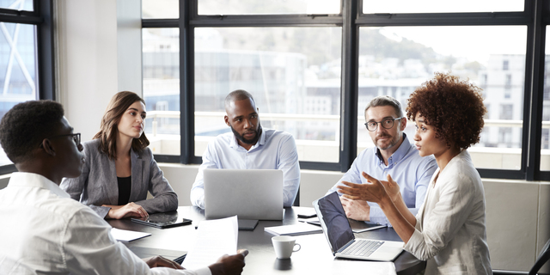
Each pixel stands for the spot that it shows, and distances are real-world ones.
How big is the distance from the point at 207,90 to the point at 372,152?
2.04 meters

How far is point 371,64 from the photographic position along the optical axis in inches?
151

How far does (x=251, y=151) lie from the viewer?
284 cm

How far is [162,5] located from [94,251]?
3411mm

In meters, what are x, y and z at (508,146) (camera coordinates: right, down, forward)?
(1.91, 0.07, 3.69)

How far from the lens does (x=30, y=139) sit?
122cm

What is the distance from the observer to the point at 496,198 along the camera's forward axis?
349 centimetres

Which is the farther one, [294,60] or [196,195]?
[294,60]

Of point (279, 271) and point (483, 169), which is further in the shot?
point (483, 169)

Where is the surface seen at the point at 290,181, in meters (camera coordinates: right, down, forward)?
(0.09, 0.26, 2.67)

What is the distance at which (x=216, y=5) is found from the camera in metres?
4.07

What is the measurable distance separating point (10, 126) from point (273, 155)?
176 centimetres

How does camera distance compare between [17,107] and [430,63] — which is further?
[430,63]

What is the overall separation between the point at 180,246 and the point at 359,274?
0.74 meters

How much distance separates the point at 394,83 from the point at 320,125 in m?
0.74

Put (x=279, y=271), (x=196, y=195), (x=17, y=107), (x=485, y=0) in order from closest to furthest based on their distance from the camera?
(x=17, y=107), (x=279, y=271), (x=196, y=195), (x=485, y=0)

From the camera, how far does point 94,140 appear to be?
8.21ft

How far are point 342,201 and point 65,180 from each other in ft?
4.72

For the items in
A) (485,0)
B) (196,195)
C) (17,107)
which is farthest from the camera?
(485,0)

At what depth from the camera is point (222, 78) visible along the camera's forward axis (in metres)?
4.17

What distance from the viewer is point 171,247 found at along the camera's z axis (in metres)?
1.79

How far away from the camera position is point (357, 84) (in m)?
3.86

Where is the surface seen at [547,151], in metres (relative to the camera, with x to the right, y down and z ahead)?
(2.17, 0.11, 3.57)
